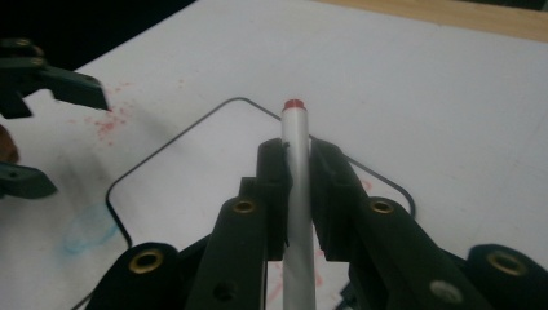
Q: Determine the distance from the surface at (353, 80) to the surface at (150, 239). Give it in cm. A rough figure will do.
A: ~23cm
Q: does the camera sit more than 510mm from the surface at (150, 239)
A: No
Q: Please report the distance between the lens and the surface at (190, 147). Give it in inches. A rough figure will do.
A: ~10in
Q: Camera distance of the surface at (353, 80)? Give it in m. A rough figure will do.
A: ~0.28m
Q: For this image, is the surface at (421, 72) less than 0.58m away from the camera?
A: Yes
